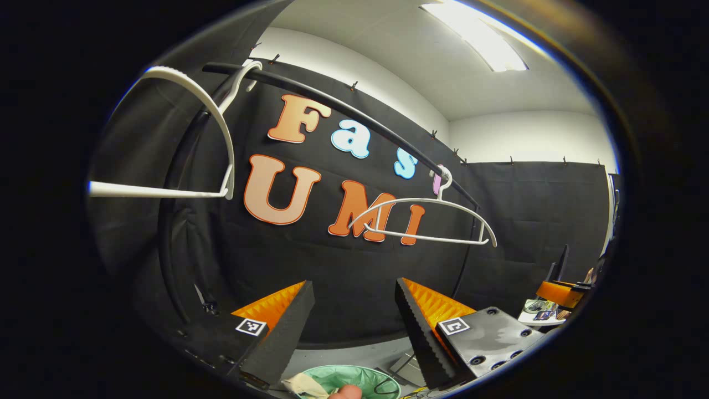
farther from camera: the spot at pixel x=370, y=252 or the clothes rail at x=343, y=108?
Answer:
The spot at pixel x=370, y=252.
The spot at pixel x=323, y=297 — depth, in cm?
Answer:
77 cm.
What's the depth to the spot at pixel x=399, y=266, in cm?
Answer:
96 cm.
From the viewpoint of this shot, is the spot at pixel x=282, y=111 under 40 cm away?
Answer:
Nope.
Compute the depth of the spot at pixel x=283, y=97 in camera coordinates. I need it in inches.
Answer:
28 in.
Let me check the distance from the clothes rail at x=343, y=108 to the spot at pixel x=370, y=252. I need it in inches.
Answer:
32 in.
